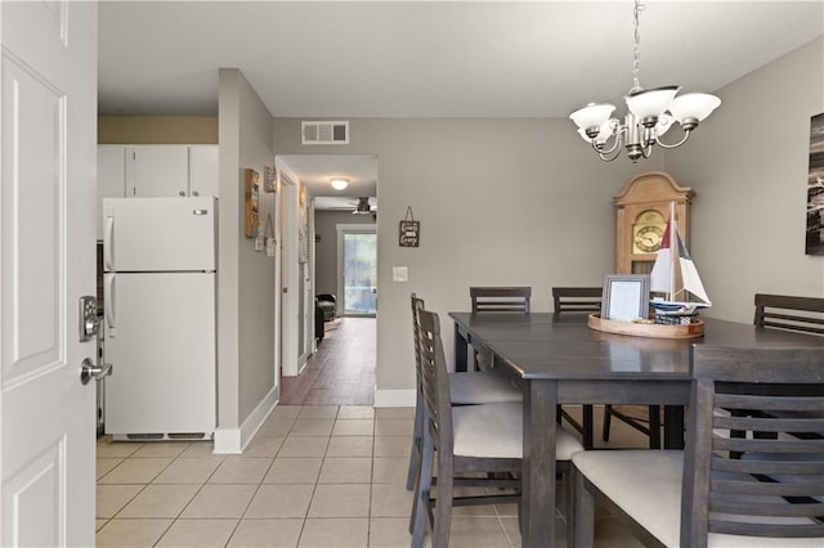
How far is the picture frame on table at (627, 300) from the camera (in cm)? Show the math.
Edges: (602, 297), (649, 297)
Real size ≈ 22.6 cm
Size in pixels = 649 − 602 = 47 px
Focal length ≈ 450 px
Depth = focal length × real size / size in pixels = 450 × 22.6 / 47 = 216.4 cm
